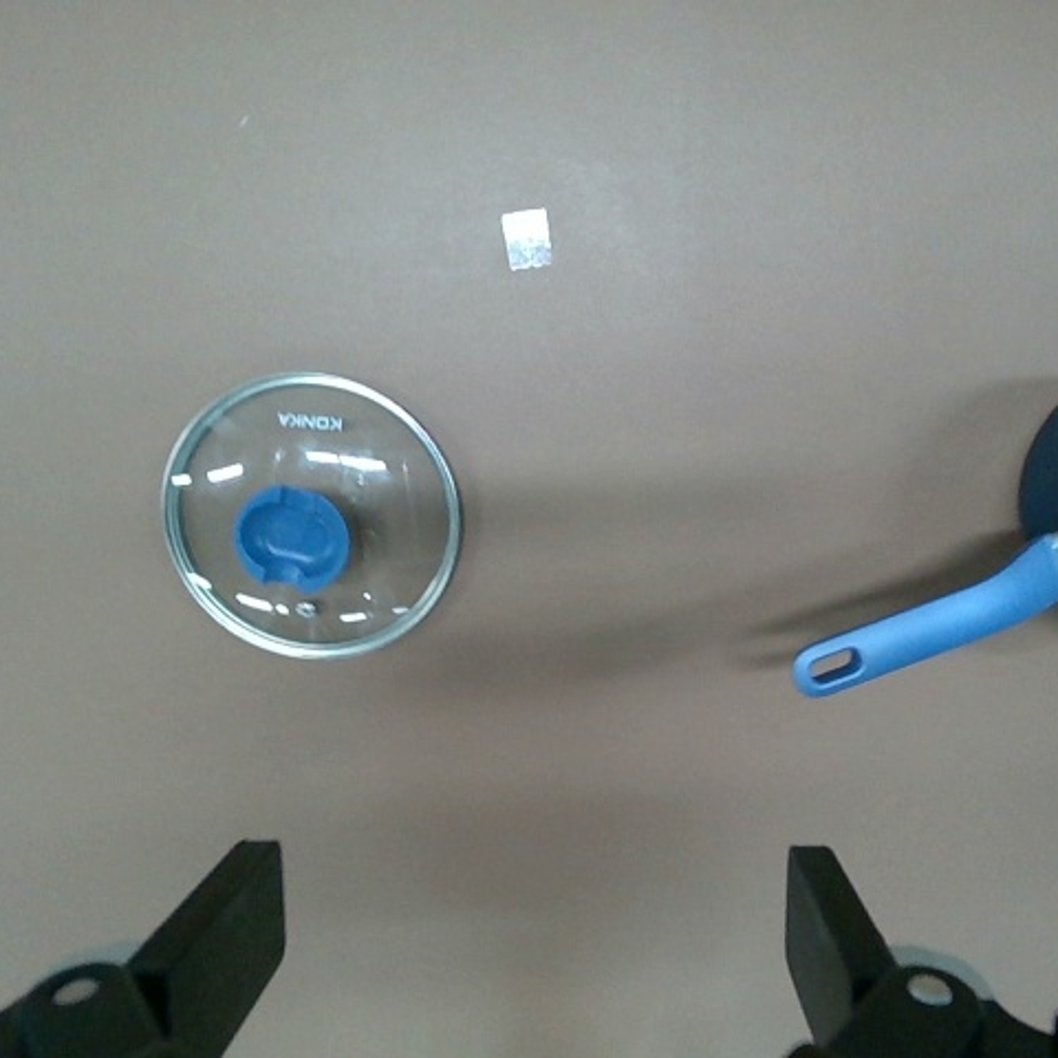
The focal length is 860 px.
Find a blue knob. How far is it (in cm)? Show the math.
Position in the image: (289, 530)
Edge pixels: (234, 525), (348, 550)
Size in pixels = sqrt((348 - 234)**2 + (550 - 525)**2) = 117 px
Actual size ~ 6.1 cm
Depth = focal length * actual size / size in pixels = 860 * 6.1 / 117 = 44.8 cm
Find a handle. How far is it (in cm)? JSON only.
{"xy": [1039, 578], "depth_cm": 45.3}
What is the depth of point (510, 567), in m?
0.521
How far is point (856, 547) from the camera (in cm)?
53.1
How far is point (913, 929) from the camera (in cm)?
59.8
